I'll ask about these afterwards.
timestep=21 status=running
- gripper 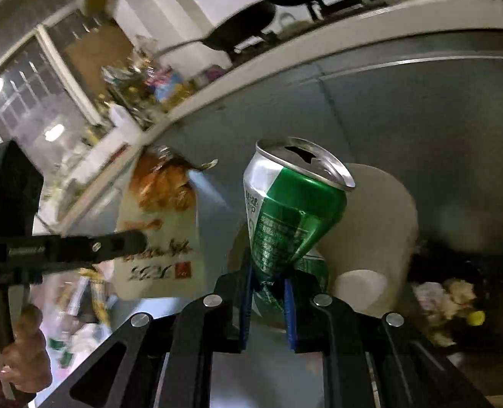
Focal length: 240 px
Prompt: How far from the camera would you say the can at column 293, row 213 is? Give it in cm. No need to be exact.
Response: about 9 cm

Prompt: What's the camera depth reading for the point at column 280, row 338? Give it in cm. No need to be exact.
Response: about 17 cm

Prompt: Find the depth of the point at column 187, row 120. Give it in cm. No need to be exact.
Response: about 87 cm

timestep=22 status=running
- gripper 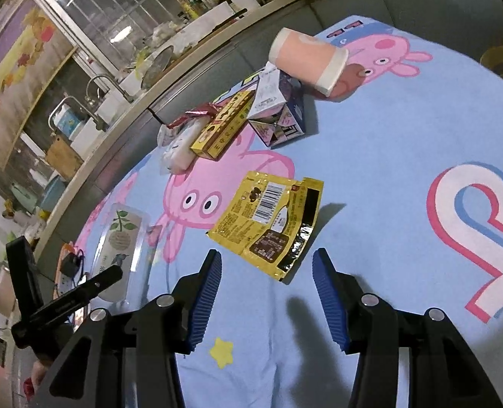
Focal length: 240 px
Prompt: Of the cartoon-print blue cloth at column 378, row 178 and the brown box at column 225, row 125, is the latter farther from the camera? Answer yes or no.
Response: yes

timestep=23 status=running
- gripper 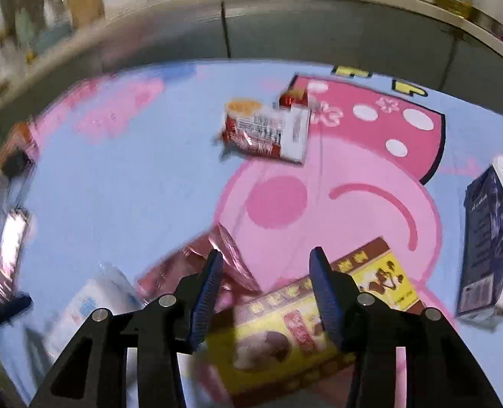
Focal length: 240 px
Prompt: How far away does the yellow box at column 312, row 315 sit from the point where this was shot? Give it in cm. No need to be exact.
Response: about 11 cm

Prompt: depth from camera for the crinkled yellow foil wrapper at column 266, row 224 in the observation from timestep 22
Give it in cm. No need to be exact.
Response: about 19 cm

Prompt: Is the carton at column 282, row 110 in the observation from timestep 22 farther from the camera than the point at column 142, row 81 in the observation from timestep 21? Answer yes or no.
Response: no

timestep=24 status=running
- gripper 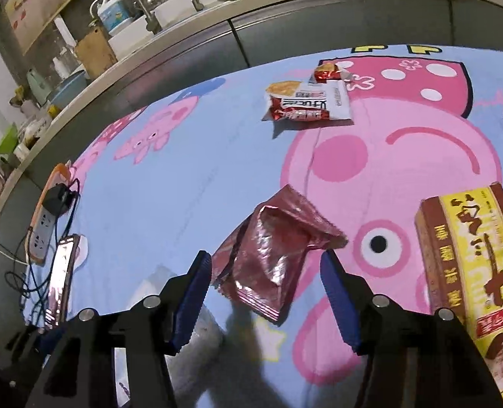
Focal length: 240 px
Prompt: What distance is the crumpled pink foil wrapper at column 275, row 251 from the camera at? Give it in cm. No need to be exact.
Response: about 13 cm

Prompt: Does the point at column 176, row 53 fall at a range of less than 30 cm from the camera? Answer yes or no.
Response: no

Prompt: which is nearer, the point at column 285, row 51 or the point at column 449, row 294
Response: the point at column 449, row 294

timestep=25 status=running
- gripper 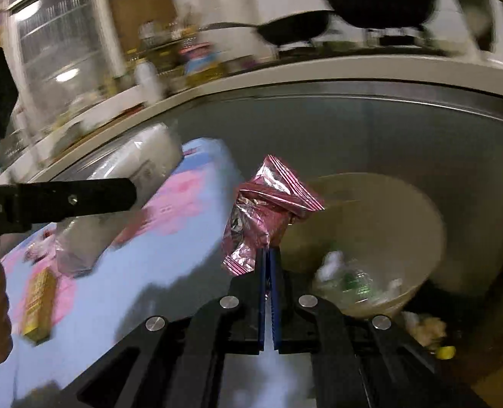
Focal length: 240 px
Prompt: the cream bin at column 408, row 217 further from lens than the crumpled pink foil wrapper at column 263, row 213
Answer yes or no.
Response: yes

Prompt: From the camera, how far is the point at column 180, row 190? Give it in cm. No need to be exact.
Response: about 36 cm

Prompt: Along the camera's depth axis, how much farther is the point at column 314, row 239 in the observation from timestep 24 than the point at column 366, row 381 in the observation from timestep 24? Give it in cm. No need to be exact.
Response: about 9 cm

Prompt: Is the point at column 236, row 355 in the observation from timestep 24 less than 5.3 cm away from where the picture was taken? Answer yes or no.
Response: no

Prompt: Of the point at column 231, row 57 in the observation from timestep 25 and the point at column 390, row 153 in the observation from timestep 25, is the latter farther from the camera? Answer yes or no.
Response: no

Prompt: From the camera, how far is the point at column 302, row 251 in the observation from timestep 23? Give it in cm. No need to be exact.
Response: about 16 cm

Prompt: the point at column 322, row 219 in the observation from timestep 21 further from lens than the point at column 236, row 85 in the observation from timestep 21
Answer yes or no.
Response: no

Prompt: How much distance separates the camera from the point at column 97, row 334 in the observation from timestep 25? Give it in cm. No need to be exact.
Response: about 18 cm

